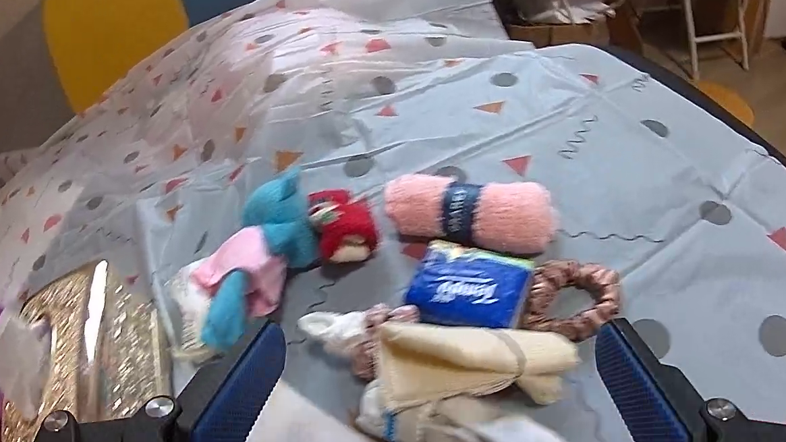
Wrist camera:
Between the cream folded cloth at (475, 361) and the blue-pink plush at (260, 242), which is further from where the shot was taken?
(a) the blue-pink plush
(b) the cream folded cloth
a
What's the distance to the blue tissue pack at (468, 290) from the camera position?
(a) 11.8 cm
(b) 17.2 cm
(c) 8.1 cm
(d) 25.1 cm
d
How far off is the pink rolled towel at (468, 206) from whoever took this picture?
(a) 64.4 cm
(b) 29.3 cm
b
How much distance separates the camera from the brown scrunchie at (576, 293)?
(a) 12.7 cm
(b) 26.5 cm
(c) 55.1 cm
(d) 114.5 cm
b
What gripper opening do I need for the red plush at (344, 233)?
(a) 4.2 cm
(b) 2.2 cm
a
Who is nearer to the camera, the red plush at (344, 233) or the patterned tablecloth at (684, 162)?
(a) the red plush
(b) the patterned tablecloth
a
